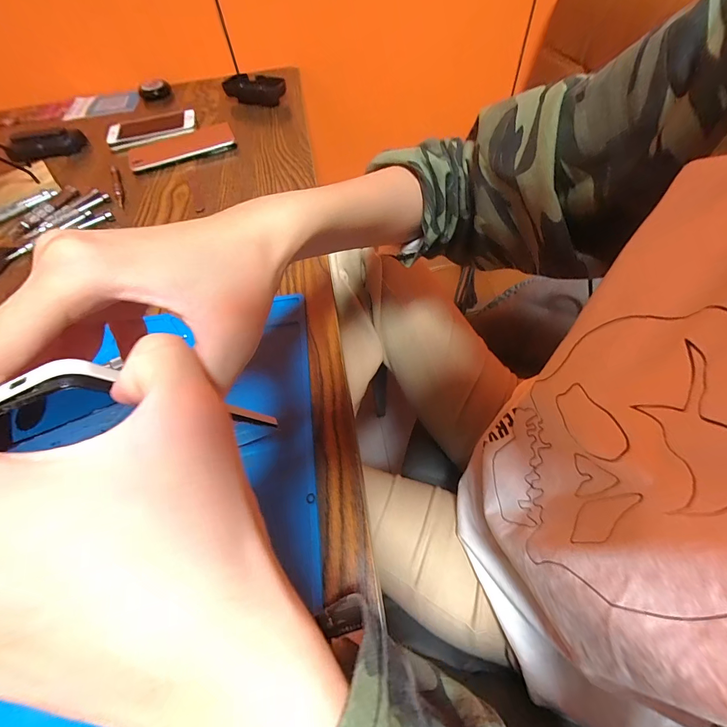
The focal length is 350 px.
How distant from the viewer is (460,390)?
49.4 centimetres

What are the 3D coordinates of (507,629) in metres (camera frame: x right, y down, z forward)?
(0.149, 0.274, 0.363)

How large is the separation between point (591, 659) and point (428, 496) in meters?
0.257

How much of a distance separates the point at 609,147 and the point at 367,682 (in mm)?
300

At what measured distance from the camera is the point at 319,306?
337 millimetres

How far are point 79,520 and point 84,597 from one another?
0.017m

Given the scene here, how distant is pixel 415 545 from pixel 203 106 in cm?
77.4

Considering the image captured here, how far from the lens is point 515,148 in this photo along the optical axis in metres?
0.251

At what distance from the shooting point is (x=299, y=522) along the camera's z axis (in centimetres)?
22.7

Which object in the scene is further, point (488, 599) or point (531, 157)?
point (488, 599)

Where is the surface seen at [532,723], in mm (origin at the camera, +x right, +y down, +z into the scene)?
(167, 354, 346)

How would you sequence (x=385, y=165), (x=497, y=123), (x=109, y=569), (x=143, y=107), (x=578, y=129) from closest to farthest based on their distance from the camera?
(x=109, y=569), (x=578, y=129), (x=497, y=123), (x=385, y=165), (x=143, y=107)

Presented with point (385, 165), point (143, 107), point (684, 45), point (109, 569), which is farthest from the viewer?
point (143, 107)

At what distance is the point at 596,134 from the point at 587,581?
279 mm

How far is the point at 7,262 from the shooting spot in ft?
1.338

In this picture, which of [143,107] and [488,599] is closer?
[488,599]

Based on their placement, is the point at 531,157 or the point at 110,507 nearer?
the point at 110,507

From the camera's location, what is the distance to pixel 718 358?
199mm

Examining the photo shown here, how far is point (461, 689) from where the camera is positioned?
0.489 feet

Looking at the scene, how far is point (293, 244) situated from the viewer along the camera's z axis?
17.3 centimetres

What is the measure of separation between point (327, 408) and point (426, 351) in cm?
24.8

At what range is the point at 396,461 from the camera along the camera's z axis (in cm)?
105.0

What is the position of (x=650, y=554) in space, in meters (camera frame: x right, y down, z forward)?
(0.150, 0.100, 0.184)
